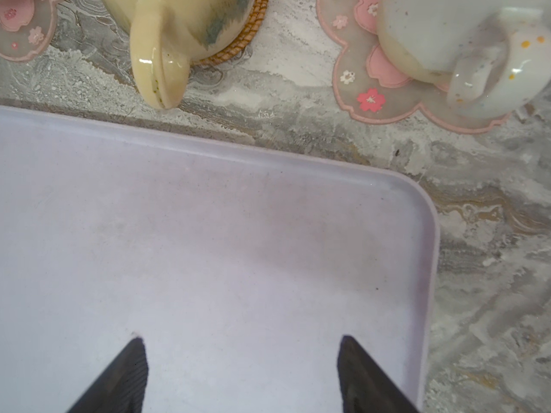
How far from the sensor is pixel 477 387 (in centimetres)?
20.0

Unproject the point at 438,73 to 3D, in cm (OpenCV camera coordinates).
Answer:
(9.8, -7.7, 18.9)

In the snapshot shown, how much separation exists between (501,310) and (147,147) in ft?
0.847

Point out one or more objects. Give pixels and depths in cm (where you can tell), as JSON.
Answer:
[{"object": "rattan coaster", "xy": [254, 13]}, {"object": "flower coaster", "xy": [3, 23], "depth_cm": 22.0}, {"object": "lavender tray", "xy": [137, 227], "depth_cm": 20.4}]

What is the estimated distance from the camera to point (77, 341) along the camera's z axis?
0.197m

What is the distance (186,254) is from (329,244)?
0.100m

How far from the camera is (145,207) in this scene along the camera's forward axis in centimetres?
20.6

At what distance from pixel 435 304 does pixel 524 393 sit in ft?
0.212

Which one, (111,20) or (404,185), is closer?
(404,185)

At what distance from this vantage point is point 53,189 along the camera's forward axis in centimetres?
20.7

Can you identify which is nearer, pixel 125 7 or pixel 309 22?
pixel 125 7

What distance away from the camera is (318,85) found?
0.218 m

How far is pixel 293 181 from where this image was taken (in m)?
0.207

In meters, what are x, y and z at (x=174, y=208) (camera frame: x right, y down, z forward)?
(-0.075, 0.001, 0.206)

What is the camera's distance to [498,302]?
0.204 m

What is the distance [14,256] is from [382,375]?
0.851ft

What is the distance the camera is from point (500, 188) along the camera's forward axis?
0.211m

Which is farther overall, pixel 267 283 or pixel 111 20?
pixel 111 20
